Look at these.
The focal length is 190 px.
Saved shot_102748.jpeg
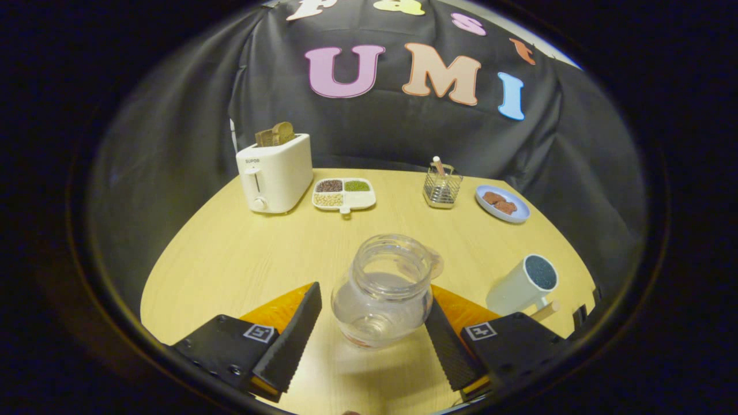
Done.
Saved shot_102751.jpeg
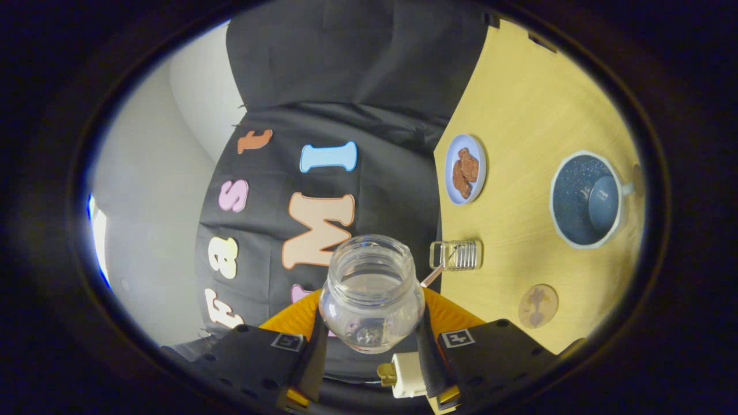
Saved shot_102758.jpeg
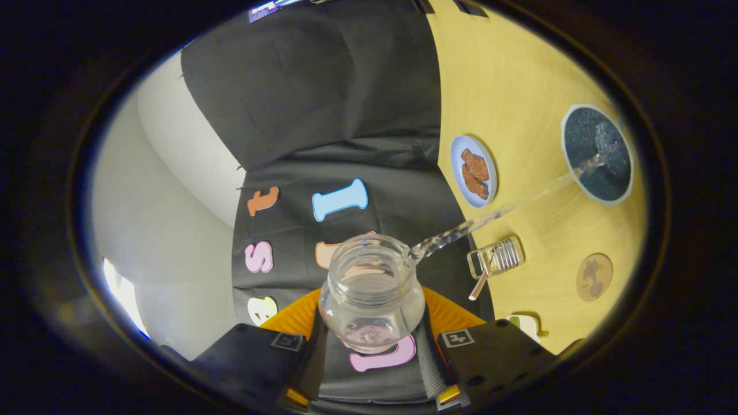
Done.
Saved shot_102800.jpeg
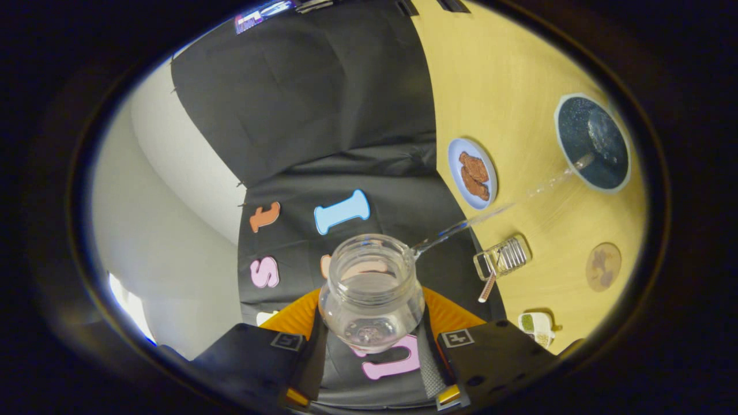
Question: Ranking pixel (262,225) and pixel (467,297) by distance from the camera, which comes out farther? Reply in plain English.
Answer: Of the two, pixel (262,225) and pixel (467,297), the farther is pixel (262,225).

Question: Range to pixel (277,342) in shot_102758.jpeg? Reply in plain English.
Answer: The picture puts pixel (277,342) in shot_102758.jpeg at a depth of 6 cm.

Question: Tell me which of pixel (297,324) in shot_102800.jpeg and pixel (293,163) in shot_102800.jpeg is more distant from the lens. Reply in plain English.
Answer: Of pixel (297,324) in shot_102800.jpeg and pixel (293,163) in shot_102800.jpeg, the more distant from the viewpoint is pixel (293,163) in shot_102800.jpeg.

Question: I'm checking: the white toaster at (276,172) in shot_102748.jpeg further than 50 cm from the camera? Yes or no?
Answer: no

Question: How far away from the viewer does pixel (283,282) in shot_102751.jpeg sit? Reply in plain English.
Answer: The estimated depth of pixel (283,282) in shot_102751.jpeg from the camera is 69 cm.

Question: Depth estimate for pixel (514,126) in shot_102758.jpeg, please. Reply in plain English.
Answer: The depth of pixel (514,126) in shot_102758.jpeg is 24 cm.

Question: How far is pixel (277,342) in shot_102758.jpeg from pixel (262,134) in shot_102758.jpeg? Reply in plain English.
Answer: Measured point to point, pixel (277,342) in shot_102758.jpeg and pixel (262,134) in shot_102758.jpeg are 168 cm apart.

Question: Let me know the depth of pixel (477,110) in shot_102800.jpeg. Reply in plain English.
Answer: The distance from the camera to pixel (477,110) in shot_102800.jpeg is 32 cm.

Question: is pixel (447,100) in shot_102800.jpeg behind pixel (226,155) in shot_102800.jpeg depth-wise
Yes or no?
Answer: no

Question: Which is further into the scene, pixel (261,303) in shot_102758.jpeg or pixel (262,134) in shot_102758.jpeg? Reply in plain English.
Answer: Between pixel (261,303) in shot_102758.jpeg and pixel (262,134) in shot_102758.jpeg, the more distant from the lens is pixel (262,134) in shot_102758.jpeg.

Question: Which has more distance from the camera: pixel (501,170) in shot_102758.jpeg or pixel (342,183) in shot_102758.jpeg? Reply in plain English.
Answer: Checking pixel (342,183) in shot_102758.jpeg against pixel (501,170) in shot_102758.jpeg, the farther from the camera turns out to be pixel (342,183) in shot_102758.jpeg.

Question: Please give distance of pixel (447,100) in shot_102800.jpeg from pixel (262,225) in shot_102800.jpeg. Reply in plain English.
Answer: The straight-line distance between pixel (447,100) in shot_102800.jpeg and pixel (262,225) in shot_102800.jpeg is 137 cm.

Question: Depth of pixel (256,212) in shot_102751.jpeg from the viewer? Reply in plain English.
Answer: The range from the camera to pixel (256,212) in shot_102751.jpeg is 81 cm.

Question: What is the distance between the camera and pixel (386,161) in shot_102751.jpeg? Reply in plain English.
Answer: Pixel (386,161) in shot_102751.jpeg lies at roughly 85 cm from the camera.

